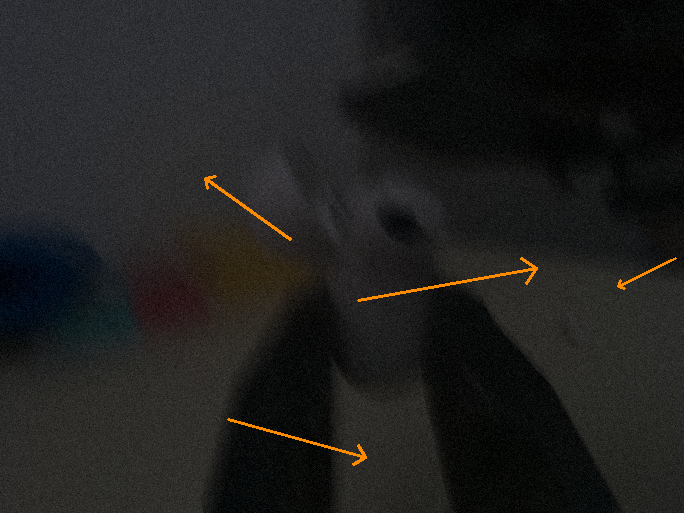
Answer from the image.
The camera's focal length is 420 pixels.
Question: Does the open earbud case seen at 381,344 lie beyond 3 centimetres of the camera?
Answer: yep

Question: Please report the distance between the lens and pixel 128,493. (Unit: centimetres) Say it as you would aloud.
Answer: twenty-three centimetres

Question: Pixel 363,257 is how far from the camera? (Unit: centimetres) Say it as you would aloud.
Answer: seven centimetres

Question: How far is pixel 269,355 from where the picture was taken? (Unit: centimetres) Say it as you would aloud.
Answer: seven centimetres

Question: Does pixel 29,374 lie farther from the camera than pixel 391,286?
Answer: yep

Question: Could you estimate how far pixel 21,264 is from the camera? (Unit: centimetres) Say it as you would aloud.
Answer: thirty-nine centimetres

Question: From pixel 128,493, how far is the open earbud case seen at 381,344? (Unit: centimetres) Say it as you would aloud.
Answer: twenty-three centimetres

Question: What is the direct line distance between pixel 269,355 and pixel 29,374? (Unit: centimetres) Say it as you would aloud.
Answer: thirty-nine centimetres

